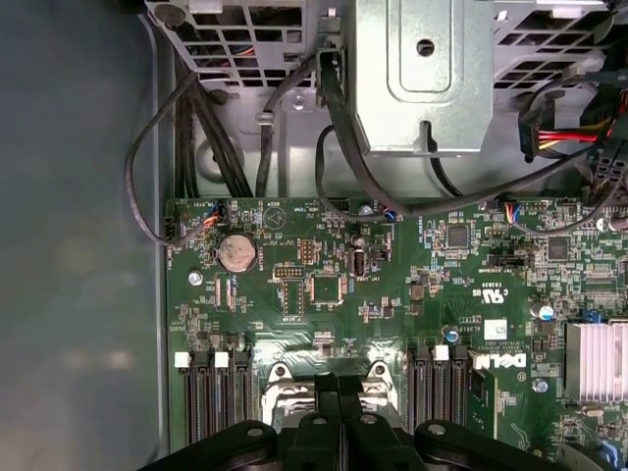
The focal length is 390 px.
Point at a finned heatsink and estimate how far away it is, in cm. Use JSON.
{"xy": [596, 368], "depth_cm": 21.0}
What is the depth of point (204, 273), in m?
0.215
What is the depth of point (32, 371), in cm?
11.3
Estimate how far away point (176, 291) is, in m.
0.215
